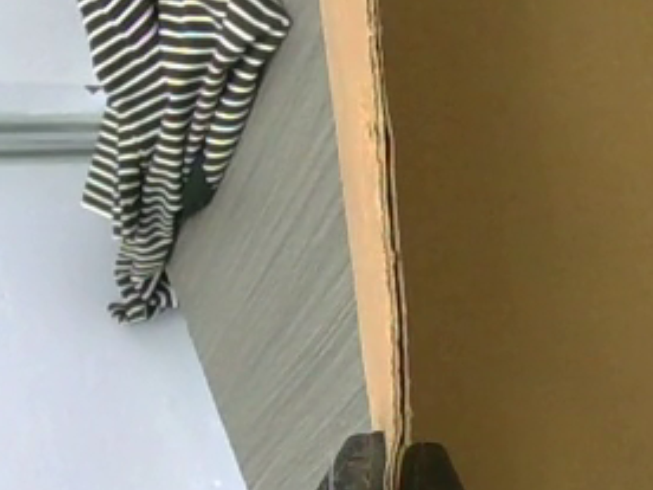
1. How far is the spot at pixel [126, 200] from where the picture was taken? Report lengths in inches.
It's 24.5 inches away.
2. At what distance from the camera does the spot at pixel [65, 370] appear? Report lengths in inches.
About 27.2 inches from the camera.
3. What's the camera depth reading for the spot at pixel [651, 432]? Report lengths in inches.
Approximately 7.0 inches.
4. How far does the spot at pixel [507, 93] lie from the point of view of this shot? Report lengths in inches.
The depth is 6.8 inches.
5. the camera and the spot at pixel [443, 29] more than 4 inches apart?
yes
